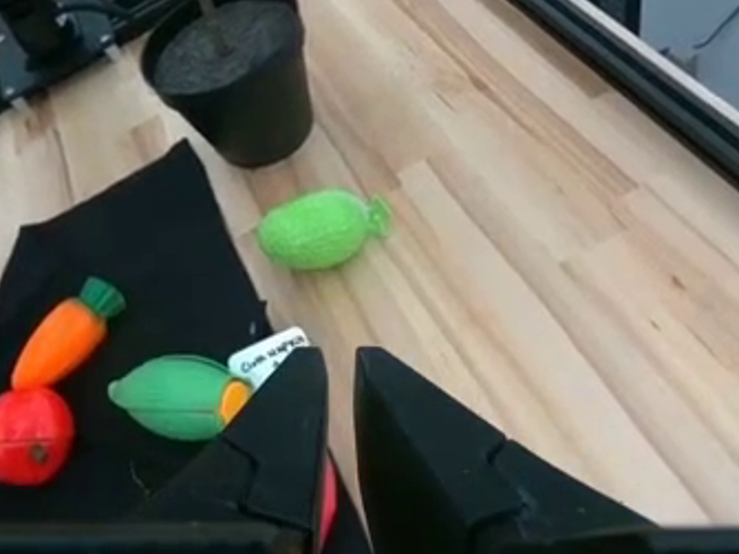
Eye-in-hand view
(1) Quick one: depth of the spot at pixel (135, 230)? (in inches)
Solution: Somewhere near 21.1 inches.
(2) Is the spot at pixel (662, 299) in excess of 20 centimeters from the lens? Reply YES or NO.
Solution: YES
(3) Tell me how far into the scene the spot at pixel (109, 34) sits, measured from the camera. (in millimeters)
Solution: 670 millimeters or so.
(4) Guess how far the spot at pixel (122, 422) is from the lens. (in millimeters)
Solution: I'd say 438 millimeters.
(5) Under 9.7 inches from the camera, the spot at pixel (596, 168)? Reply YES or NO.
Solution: NO
